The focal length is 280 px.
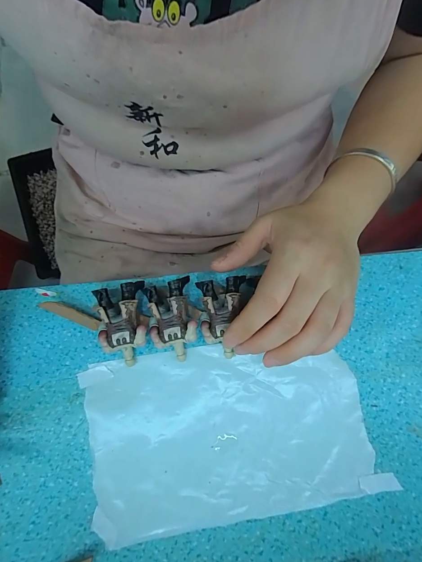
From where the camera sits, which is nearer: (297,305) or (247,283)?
(297,305)

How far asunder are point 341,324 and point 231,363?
0.271 ft

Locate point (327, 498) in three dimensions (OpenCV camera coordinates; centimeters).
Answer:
(8.1, 15.2, 19.2)

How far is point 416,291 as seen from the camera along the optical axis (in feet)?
0.79

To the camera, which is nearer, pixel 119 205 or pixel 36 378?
pixel 36 378

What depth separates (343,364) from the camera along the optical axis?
0.22 meters

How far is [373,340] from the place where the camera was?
0.735 ft

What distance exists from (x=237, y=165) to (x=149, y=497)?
30.7 cm

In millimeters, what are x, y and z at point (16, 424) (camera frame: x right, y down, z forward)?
(-138, 102, 196)

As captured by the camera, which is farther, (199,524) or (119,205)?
(119,205)

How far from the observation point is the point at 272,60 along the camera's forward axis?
0.18m

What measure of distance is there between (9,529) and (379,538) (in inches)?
9.79

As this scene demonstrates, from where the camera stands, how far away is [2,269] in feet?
2.71

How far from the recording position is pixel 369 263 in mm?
247

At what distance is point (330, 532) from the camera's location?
188 millimetres

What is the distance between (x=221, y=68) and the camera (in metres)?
0.18

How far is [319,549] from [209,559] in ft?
0.24

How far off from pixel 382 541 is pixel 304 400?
103 millimetres

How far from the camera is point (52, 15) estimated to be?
0.543 feet

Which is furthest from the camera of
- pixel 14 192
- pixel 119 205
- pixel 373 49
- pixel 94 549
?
pixel 14 192

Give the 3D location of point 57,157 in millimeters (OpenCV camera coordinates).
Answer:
(-213, -170, 402)

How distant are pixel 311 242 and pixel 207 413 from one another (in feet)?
0.47

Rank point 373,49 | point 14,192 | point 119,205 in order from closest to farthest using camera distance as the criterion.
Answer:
point 373,49 < point 119,205 < point 14,192
